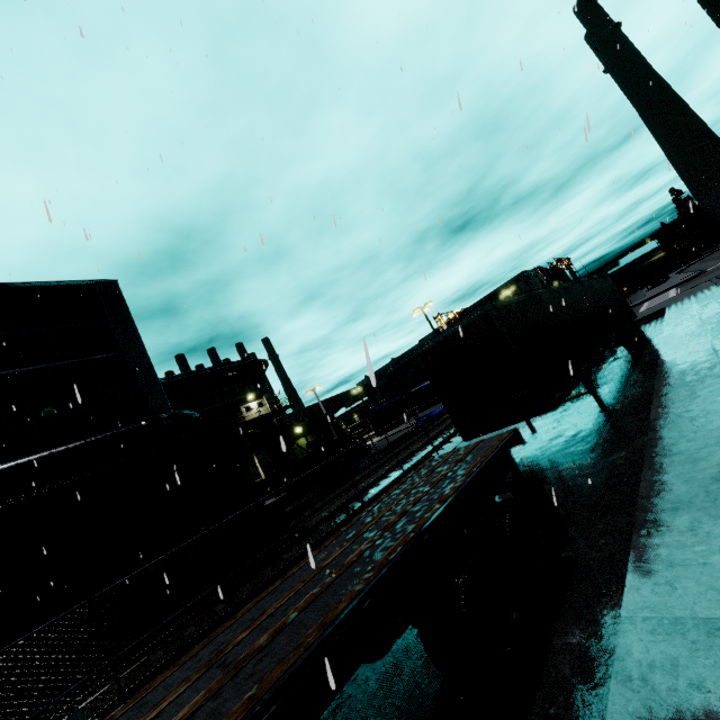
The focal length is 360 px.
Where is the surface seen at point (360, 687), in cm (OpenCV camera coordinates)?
(1, 414, 454)

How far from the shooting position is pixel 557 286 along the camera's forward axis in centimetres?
1240

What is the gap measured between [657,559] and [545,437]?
26.3ft

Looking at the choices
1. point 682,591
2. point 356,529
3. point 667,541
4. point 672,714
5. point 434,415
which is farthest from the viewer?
point 434,415

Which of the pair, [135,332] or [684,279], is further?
[684,279]

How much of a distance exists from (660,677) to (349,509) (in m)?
11.3

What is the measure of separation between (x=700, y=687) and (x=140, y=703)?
4367 millimetres

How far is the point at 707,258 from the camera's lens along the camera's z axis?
222 feet

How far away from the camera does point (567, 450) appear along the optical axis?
885 centimetres

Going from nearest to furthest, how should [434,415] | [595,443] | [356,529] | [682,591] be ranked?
[682,591] < [356,529] < [595,443] < [434,415]

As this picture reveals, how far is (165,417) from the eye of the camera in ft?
52.1

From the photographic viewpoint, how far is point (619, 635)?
2.88m

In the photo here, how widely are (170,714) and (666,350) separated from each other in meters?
14.5

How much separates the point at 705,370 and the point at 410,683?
854cm

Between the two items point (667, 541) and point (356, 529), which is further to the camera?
point (356, 529)

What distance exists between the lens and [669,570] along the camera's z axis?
10.6ft

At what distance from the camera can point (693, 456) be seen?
4.82 m

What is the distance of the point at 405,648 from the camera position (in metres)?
4.83

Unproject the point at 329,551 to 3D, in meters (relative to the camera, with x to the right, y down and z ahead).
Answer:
(-0.41, 2.55, 4.79)

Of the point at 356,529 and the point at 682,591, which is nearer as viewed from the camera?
the point at 682,591

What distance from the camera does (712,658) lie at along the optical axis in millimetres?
2375

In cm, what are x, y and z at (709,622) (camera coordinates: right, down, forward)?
(253, 190, 261)

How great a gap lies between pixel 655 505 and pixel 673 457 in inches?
51.1
